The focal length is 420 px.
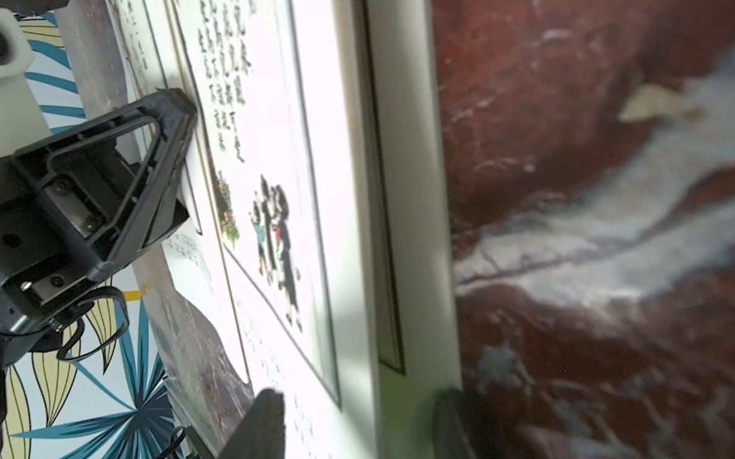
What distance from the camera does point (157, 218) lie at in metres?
0.212

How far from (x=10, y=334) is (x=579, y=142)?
0.283 m

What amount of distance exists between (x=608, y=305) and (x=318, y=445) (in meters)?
0.126

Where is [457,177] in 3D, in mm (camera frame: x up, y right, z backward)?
(10, 18, -81)

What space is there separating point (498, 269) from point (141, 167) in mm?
170

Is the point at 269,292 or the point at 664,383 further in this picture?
the point at 269,292

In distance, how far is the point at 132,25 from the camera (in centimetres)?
22.8

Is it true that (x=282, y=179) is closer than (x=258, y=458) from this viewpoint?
No

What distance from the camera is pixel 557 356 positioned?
0.254 ft

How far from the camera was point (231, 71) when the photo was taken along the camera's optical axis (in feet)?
0.441

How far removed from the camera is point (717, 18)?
0.146 feet

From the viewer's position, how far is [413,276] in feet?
0.320

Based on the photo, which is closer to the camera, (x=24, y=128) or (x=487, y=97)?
(x=487, y=97)

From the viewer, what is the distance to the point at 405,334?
10.5cm

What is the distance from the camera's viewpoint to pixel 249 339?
0.719 feet

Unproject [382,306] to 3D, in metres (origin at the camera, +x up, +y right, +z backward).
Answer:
(-0.017, 0.004, -0.108)

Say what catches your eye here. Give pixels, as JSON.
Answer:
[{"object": "sticky note", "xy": [399, 449]}]

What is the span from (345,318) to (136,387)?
768 mm
